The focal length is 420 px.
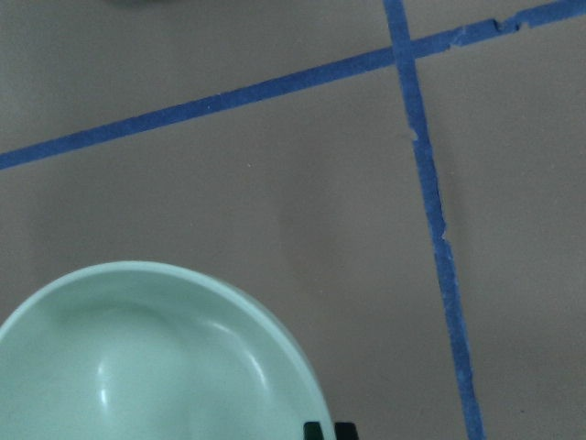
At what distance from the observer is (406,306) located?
24.6 cm

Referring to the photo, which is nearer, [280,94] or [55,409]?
[55,409]

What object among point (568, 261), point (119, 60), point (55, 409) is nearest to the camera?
point (55, 409)

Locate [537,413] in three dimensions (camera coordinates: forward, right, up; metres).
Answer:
(0.241, 0.139, -0.112)

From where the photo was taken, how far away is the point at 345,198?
0.244 m

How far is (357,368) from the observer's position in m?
0.256

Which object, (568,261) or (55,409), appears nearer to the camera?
(55,409)

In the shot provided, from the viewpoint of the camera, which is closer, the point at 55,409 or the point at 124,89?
the point at 55,409

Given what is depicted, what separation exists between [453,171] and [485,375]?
119mm

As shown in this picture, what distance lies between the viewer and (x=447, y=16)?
0.223m

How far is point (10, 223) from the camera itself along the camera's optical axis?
0.929ft

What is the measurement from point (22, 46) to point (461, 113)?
269 millimetres

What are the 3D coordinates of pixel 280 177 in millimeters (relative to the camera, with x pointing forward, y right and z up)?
(249, -8, 24)

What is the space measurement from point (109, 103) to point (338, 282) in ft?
0.583

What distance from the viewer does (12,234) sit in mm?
284

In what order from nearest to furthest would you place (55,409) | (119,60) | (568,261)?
(55,409)
(568,261)
(119,60)

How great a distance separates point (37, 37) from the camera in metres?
0.263

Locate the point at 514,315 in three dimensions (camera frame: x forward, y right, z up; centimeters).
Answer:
(23.7, 12.3, -5.4)

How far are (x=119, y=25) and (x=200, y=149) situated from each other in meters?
0.089

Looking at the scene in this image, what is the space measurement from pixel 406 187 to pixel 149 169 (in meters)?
0.155

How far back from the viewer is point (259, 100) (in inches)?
9.65

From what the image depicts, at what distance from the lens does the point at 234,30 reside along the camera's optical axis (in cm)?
24.2

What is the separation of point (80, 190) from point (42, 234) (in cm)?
4.2
